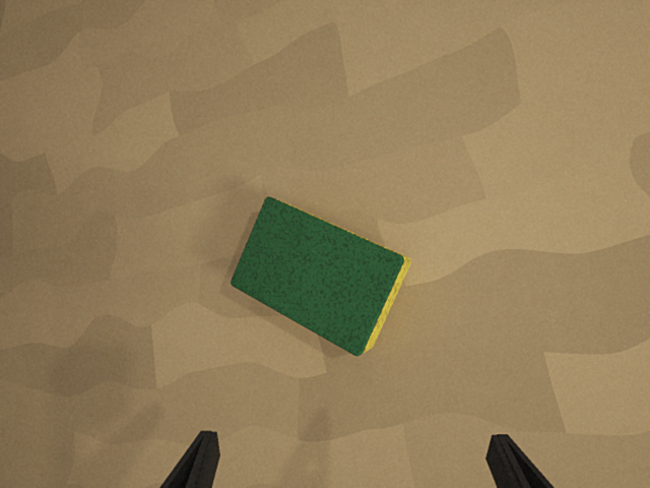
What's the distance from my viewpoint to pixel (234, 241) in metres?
0.300 meters
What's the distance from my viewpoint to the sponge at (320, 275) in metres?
0.242 meters
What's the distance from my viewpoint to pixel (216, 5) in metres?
0.323 meters
